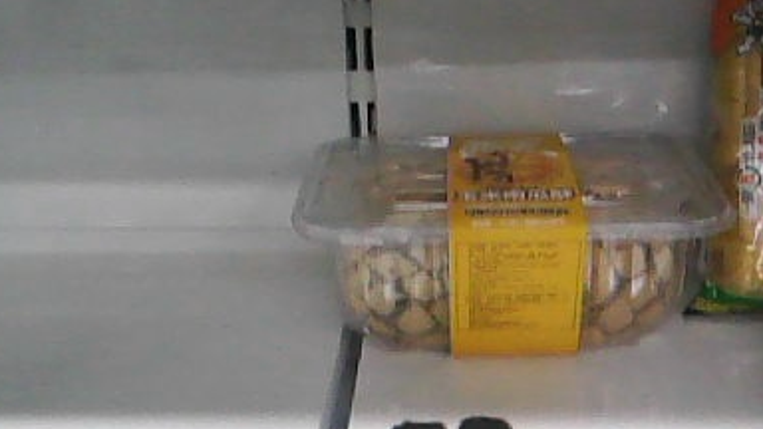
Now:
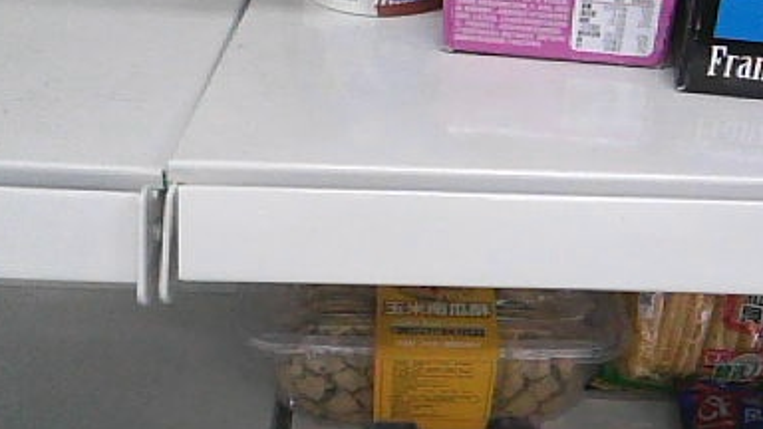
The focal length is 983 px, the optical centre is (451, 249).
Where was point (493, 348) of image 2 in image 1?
[580, 225]
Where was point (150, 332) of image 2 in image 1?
[206, 283]
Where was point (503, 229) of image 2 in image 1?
out of view
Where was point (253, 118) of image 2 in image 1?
out of view
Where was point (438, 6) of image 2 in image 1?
out of view
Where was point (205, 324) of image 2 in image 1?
[265, 275]
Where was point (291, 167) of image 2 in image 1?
out of view
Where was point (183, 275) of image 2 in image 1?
out of view
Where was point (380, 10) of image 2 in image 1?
out of view
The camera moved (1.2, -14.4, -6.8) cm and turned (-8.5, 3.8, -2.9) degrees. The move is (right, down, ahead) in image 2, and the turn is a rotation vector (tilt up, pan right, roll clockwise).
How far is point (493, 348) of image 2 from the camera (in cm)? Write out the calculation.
In image 1: (580, 225)
Lens distortion: small
Without the rotation = (580, 225) rotated by (8.5, -3.8, 2.9) degrees = (520, 83)
Disparity in y = 83 - 348 = -265 px
Pixels from centre = 83 - 249 = -166 px
Depth = (focal length * move down - pixels from centre * move ahead) / disparity = (983 * (-14.4) - (-166) * (-6.8)) / (-265) = (-14155.2 - 1128.8) / (-265) = -15284 / (-265) = 57.7 cm
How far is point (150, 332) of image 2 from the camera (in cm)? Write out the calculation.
In image 1: (206, 283)
Lens distortion: small
Without the rotation = (206, 283) rotated by (8.5, -3.8, 2.9) degrees = (136, 121)
Disparity in y = 121 - 332 = -211 px
Pixels from centre = 121 - 249 = -128 px
Depth = (focal length * move down - pixels from centre * move ahead) / disparity = (983 * (-14.4) - (-128) * (-6.8)) / (-211) = (-14155.2 - 870.4) / (-211) = -15025.6 / (-211) = 71.2 cm
